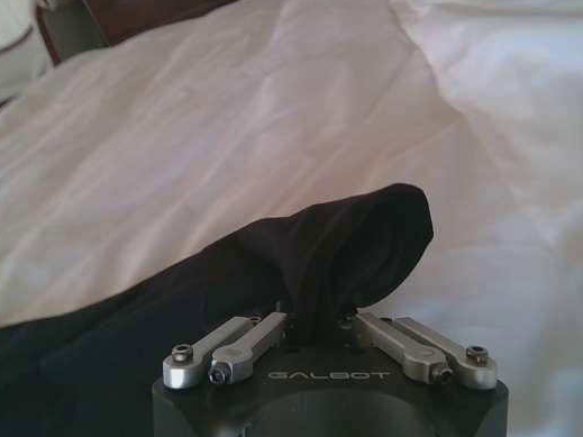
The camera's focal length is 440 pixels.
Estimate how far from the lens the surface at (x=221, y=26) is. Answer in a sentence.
From where the picture was taken, the surface at (x=221, y=26) is about 113.8 cm away.
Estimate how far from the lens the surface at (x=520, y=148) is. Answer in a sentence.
From where the picture was taken, the surface at (x=520, y=148) is about 31.8 cm away.
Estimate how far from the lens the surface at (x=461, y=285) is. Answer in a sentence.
From where the picture was taken, the surface at (x=461, y=285) is about 27.6 cm away.
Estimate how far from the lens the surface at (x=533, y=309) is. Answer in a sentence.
From where the picture was taken, the surface at (x=533, y=309) is about 25.4 cm away.
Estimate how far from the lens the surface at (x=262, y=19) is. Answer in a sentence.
From where the picture was taken, the surface at (x=262, y=19) is about 105.2 cm away.
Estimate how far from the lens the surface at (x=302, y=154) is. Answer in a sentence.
From where the picture was taken, the surface at (x=302, y=154) is about 45.9 cm away.
